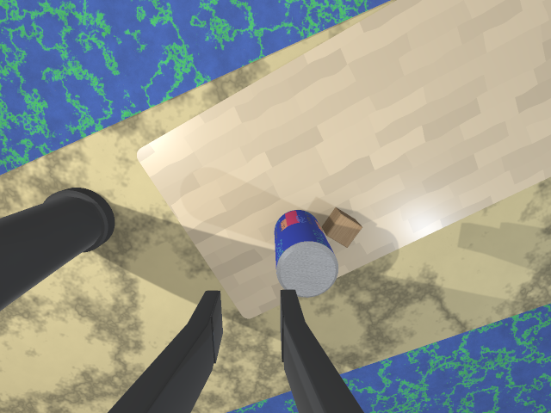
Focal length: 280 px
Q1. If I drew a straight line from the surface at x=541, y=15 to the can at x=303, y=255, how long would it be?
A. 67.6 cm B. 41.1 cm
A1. B

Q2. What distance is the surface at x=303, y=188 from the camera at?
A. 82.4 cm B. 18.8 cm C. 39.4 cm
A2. C

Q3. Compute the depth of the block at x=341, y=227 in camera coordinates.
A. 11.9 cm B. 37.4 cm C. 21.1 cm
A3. B

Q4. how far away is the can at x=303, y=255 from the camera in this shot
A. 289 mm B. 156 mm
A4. A

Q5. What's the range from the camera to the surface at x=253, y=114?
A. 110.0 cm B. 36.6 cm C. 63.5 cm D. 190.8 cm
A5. B

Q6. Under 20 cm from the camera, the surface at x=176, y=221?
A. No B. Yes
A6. A

